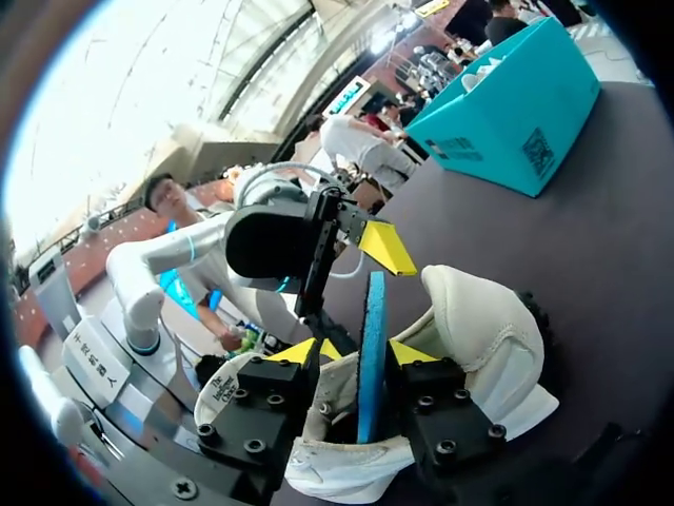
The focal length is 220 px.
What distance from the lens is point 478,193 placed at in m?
0.30

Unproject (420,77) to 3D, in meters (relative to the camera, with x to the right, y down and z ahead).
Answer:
(1.434, -3.821, 3.332)

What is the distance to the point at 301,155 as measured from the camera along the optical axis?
6.64 meters

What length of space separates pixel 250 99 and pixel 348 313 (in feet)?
22.09

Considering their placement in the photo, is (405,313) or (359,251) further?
(359,251)

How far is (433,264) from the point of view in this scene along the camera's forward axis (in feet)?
1.02

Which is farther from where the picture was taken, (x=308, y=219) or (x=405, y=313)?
(x=405, y=313)

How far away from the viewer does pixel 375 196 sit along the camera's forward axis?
2.50 metres

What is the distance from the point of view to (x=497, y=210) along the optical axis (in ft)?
0.80

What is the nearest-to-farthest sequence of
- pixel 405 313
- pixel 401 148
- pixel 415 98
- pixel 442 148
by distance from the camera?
pixel 405 313 → pixel 442 148 → pixel 401 148 → pixel 415 98

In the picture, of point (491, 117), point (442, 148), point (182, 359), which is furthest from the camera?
point (182, 359)

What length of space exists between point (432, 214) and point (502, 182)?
6.94 inches

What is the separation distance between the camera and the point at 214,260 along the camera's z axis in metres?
0.78

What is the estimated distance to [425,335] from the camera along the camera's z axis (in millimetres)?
123

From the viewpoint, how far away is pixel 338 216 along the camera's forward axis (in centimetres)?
17.7

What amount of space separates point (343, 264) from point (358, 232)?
0.61 meters

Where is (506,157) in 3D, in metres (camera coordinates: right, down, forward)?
(0.169, -0.112, 0.183)

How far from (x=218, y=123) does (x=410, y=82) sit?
5498mm

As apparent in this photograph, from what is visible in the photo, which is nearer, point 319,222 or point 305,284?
point 319,222

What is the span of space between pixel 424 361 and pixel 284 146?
7838 mm

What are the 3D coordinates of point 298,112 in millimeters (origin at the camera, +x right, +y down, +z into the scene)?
(-1729, -4719, 5844)

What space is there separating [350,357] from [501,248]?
19.6 centimetres

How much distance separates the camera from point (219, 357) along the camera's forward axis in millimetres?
1802
